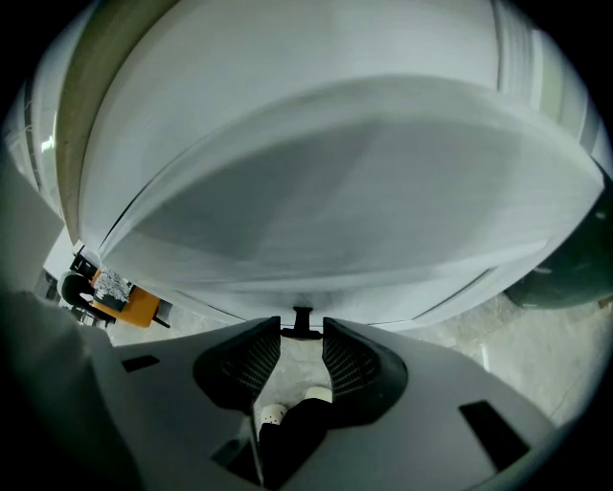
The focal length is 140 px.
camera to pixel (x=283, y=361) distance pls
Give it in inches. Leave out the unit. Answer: 19.4
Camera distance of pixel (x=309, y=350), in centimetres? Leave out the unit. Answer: 49.3
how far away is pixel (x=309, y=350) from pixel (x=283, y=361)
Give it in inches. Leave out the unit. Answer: 4.8
